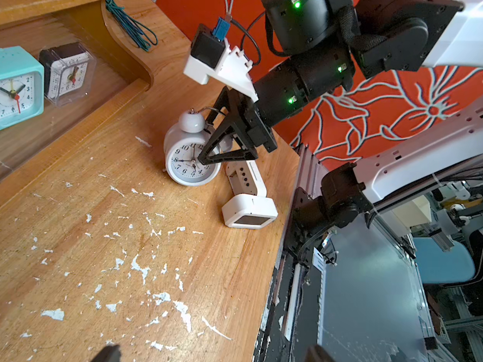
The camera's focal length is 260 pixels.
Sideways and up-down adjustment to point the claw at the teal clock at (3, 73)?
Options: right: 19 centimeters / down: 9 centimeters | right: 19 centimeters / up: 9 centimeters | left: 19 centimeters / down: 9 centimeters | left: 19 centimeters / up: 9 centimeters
left: 19 centimeters / up: 9 centimeters
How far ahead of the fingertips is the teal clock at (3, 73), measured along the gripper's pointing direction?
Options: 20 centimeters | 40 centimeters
20 centimeters
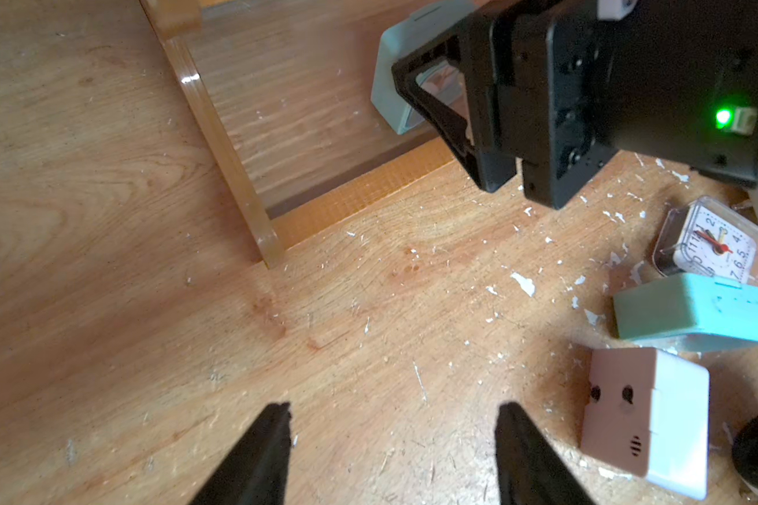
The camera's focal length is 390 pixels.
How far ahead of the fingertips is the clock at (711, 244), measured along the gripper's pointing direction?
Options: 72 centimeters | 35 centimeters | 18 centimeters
18 centimeters
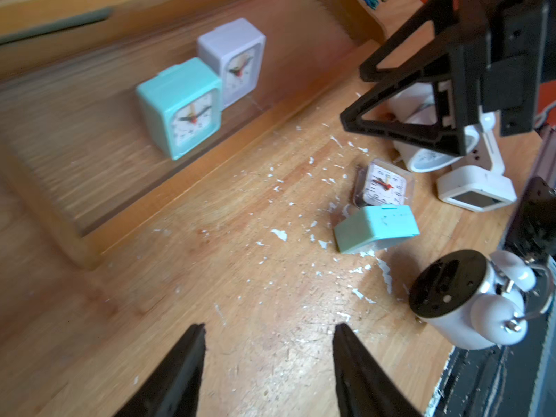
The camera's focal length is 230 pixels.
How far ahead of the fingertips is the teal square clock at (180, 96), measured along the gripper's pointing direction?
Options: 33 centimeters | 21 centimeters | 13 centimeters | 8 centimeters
13 centimeters
